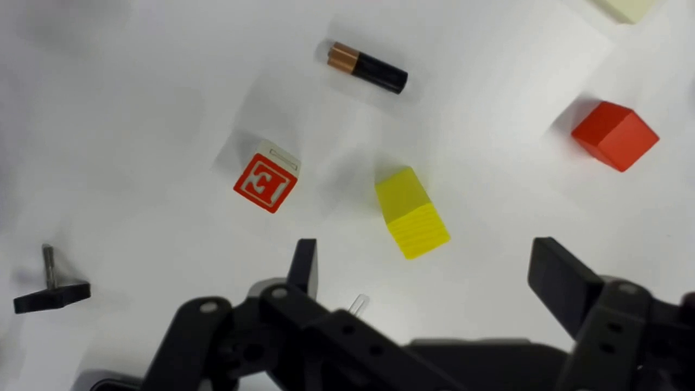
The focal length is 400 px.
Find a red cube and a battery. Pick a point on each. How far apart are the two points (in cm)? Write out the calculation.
Red cube: at (617, 136), depth: about 23.5 cm
Battery: at (371, 68), depth: about 22.6 cm
Difference across the image: about 15.0 cm
Depth difference = 23.5 - 22.6 = 0.9 cm
Distance = sqrt(difference across the image^2 + depth difference^2) = sqrt(15.0^2 + 0.9^2) = 15.0 cm
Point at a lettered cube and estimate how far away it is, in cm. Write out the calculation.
Position in the image: (266, 182)
Opposite edges: (253, 202), (285, 152)
Size in pixels = sqrt((285 - 253)^2 + (202 - 152)^2) = 59 px
Physical size: about 3.6 cm
Depth = focal length * physical size / size in pixels = 400 * 3.6 / 59 = 24.4 cm
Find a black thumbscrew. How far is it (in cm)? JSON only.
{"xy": [51, 292], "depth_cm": 26.3}
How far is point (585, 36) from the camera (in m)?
0.236
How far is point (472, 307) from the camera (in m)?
0.321
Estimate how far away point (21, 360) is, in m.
0.319
